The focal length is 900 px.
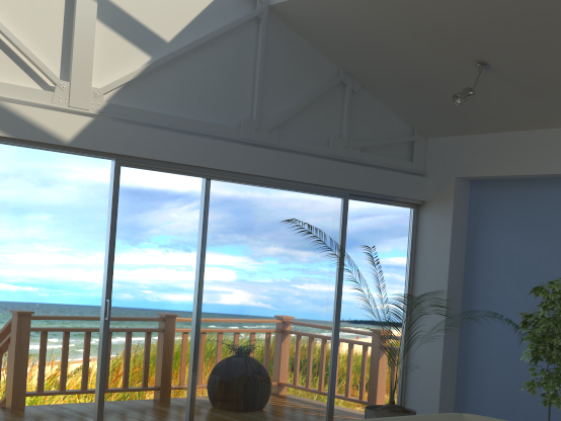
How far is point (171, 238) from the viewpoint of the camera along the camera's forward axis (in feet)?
20.5

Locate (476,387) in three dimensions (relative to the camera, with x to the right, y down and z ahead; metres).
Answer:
(1.64, 1.48, 7.34)

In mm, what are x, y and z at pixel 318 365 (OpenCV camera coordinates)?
(299, 1230, 7047)

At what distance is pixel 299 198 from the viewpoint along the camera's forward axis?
6928 millimetres

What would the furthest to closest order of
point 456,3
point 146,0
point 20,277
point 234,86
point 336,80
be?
point 20,277 → point 336,80 → point 234,86 → point 146,0 → point 456,3

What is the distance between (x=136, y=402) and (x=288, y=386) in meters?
1.30

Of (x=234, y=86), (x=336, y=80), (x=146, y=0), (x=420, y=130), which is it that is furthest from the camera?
(x=420, y=130)

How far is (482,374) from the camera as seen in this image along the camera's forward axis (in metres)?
7.30

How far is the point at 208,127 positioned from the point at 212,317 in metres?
1.34

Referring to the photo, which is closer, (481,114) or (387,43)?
(387,43)

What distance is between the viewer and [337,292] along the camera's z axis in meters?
7.16

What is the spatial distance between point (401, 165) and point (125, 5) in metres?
2.70

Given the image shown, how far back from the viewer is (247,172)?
21.5 feet

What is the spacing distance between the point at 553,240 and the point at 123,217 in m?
3.29

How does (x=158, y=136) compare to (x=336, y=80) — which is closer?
(x=158, y=136)

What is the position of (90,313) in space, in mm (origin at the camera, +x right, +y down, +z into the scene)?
(-2567, 1404, 12410)

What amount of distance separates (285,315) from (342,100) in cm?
179

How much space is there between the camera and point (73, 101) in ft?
18.9

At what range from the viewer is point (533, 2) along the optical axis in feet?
17.8

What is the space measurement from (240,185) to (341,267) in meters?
1.16

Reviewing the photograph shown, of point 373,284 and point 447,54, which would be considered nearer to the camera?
point 447,54

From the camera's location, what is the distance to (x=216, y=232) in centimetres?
646

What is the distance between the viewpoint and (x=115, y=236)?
19.6ft
